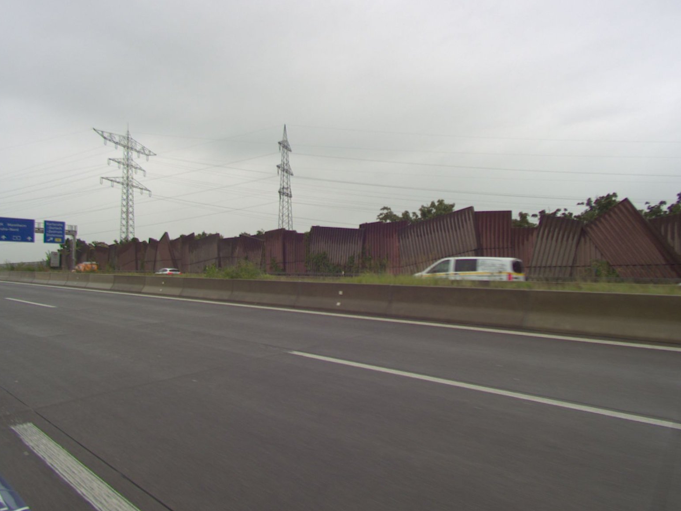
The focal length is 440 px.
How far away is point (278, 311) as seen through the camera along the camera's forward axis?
13341 millimetres

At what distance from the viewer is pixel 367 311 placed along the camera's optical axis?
11968mm

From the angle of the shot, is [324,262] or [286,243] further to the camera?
[286,243]

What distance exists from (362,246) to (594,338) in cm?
3086

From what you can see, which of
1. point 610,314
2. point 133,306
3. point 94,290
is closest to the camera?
point 610,314

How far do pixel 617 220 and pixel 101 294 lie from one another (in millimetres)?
29356

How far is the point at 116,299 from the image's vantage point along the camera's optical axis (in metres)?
18.5

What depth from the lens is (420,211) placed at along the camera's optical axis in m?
40.9

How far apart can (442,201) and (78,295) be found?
30268 millimetres

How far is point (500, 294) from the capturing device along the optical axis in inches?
387

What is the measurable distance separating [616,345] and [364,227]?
31.9 m

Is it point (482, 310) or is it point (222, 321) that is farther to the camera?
point (222, 321)

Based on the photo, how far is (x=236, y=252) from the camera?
51480 mm

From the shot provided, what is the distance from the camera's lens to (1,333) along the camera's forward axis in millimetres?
9509

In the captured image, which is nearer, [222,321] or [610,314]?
[610,314]

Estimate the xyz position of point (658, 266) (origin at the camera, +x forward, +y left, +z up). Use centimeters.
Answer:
(2523, -1800, -60)

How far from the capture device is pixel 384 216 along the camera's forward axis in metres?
46.4

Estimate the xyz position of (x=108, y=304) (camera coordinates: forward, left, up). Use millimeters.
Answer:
(15907, 8503, -1759)

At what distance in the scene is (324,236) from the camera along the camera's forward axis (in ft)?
138

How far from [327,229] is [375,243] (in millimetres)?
5745

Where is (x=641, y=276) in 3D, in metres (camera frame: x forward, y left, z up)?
(25.62, -17.34, -1.18)

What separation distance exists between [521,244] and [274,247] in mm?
25524

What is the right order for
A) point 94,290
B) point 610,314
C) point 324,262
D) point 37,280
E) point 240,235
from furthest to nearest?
point 240,235 → point 324,262 → point 37,280 → point 94,290 → point 610,314
